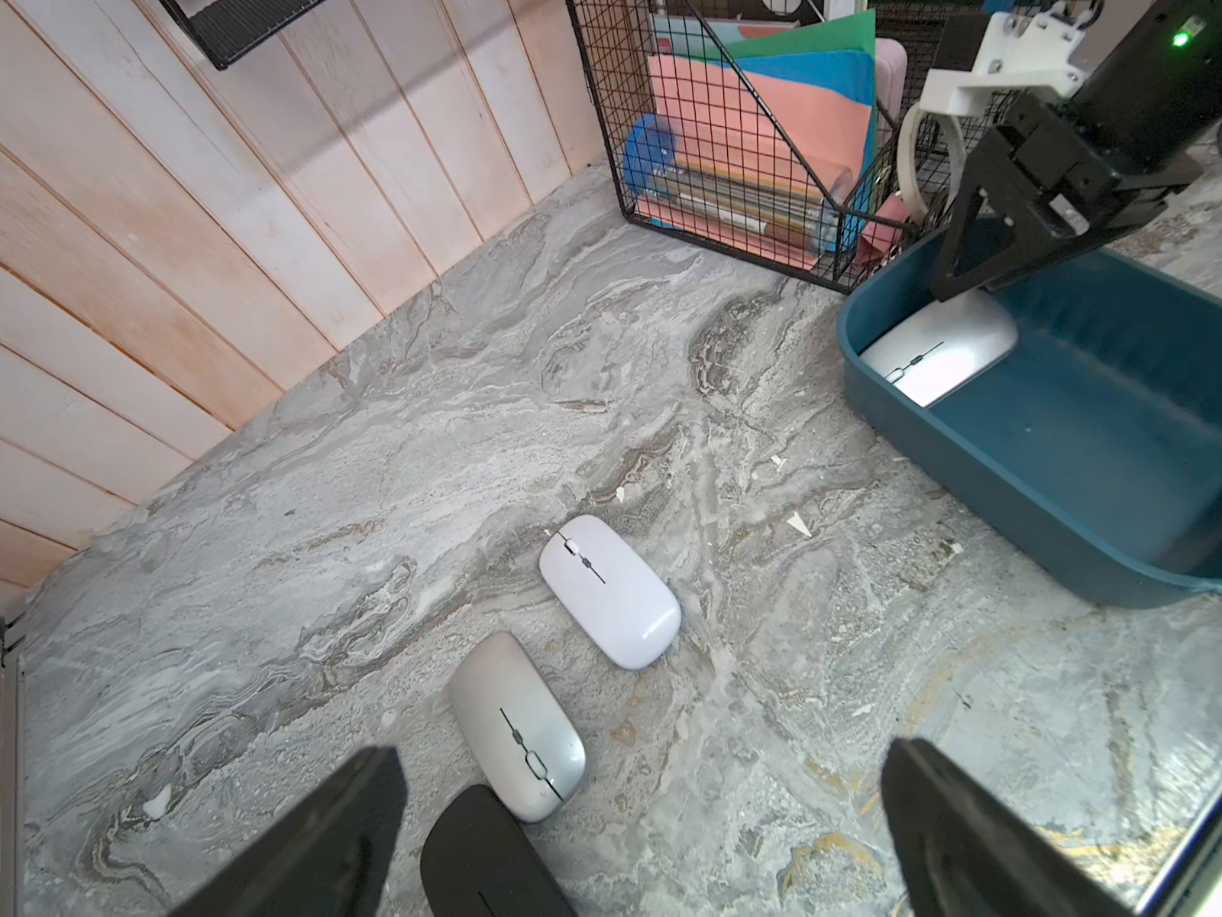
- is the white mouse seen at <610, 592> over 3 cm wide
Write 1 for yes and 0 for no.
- 1
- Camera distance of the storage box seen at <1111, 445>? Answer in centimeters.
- 32 cm
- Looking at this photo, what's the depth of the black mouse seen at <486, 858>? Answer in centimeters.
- 28 cm
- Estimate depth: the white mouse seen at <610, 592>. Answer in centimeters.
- 33 cm
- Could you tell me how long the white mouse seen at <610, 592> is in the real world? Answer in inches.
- 4 in
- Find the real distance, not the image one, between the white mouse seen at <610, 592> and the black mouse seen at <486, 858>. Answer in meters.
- 0.15 m
